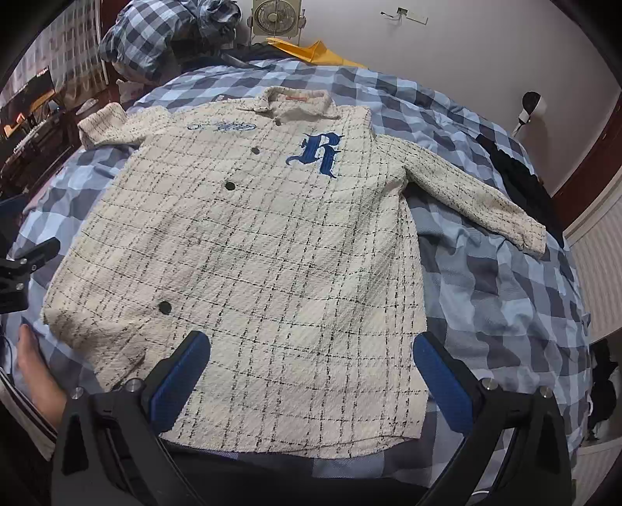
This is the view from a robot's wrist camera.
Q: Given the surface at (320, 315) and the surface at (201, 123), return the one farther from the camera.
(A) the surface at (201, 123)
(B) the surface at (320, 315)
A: (A) the surface at (201, 123)
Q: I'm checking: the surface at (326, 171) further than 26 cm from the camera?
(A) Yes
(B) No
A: (A) Yes
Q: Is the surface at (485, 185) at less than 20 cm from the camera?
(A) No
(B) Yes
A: (A) No
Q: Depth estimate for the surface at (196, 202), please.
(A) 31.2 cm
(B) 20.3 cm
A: (A) 31.2 cm
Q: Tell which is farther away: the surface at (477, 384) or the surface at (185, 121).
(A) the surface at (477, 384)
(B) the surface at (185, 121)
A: (B) the surface at (185, 121)
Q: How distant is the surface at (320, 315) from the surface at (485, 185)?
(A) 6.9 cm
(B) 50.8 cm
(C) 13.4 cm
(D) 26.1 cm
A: (B) 50.8 cm
